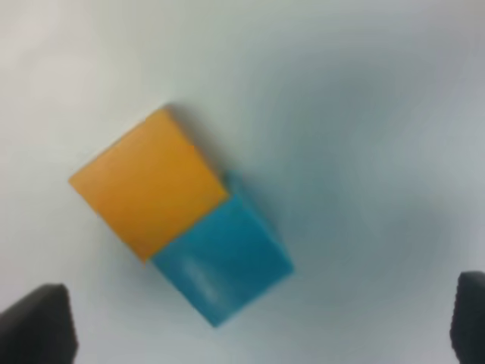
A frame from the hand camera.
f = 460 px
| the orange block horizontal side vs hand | left |
